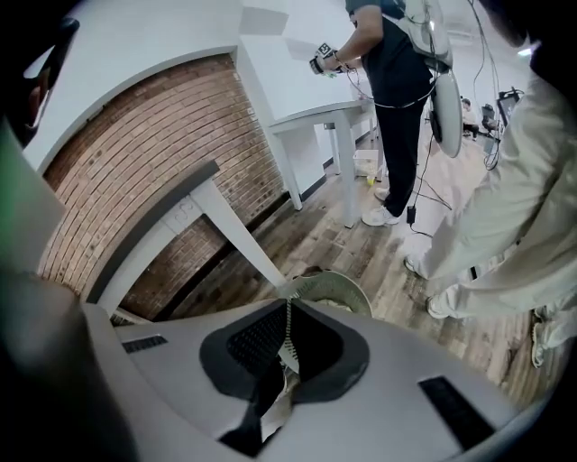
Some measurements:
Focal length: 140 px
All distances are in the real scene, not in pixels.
the point at (360, 242)–the point at (196, 241) distance - 1181 millimeters.
farthest of the point at (201, 124) and the point at (290, 187) - The point at (290, 187).
farther item, the point at (277, 221) vs the point at (245, 179) - The point at (277, 221).
more remote of the point at (360, 242) and the point at (297, 226) - The point at (297, 226).
measured depth of the point at (196, 241) - 940 millimeters.
the point at (290, 187) to the point at (245, 179) straight line - 368 millimeters.
line length the point at (201, 124) to the point at (297, 226) - 1006 millimeters.
